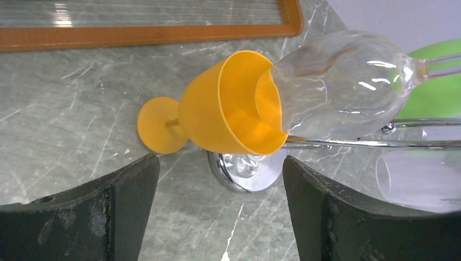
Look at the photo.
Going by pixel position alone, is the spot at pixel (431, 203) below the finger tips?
yes
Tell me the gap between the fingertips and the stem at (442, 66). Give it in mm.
121
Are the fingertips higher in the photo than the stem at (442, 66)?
no
